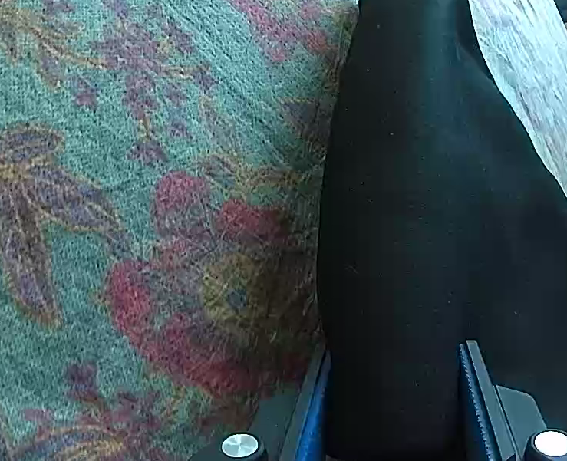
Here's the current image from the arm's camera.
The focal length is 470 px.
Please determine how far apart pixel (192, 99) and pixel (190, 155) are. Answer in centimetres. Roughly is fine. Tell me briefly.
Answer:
Around 2 cm.
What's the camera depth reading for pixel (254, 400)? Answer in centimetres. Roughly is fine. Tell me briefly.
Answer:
Depth: 14 cm.
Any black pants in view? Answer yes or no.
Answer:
yes
